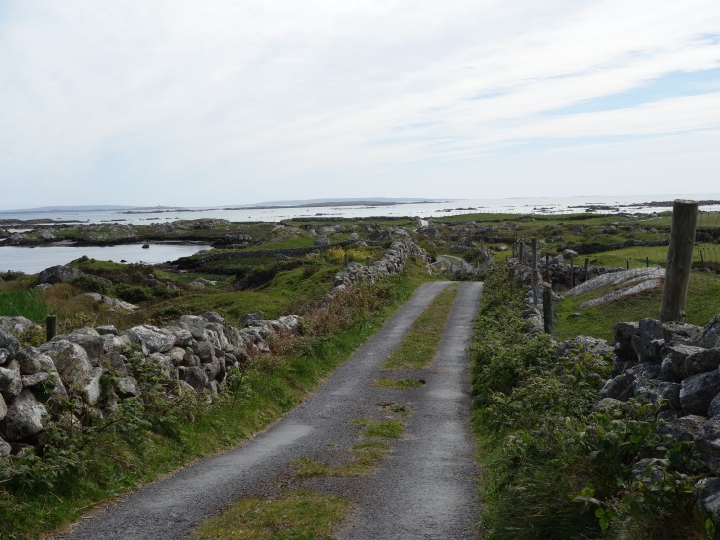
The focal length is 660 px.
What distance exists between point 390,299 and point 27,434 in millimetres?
28541

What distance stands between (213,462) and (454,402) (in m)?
7.66

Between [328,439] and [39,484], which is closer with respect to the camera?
[39,484]

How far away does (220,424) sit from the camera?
46.8 ft

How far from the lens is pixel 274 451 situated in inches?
519

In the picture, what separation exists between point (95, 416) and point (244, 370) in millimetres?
7171

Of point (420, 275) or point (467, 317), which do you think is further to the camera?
point (420, 275)

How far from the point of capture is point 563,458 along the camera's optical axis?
7515mm

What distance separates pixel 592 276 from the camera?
145 ft

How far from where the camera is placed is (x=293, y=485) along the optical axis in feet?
35.4

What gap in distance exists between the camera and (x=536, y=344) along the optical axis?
55.7 ft

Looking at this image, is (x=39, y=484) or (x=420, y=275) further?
(x=420, y=275)

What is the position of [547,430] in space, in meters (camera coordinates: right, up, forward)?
(2.43, -2.08, 8.49)

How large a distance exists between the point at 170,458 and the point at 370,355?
42.8ft

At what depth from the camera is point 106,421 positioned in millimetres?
11580

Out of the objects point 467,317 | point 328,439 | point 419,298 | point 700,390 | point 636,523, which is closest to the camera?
point 636,523

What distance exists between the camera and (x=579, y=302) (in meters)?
30.3

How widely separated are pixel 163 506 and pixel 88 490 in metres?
1.17

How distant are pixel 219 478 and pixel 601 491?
668 centimetres

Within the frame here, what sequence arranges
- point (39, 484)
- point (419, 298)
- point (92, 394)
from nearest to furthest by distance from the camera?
1. point (39, 484)
2. point (92, 394)
3. point (419, 298)

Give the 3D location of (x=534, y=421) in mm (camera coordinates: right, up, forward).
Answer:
(3005, -2614, 11298)

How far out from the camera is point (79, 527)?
882 centimetres

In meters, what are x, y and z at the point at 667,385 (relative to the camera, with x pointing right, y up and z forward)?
(3.71, -1.39, 7.89)
